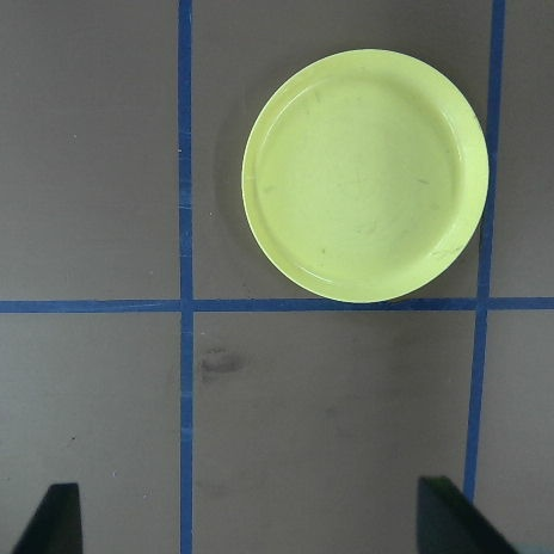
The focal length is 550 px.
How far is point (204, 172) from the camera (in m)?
0.426
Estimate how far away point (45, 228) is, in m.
0.428
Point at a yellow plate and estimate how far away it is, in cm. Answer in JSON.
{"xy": [367, 173], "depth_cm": 42.6}
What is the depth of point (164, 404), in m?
0.450
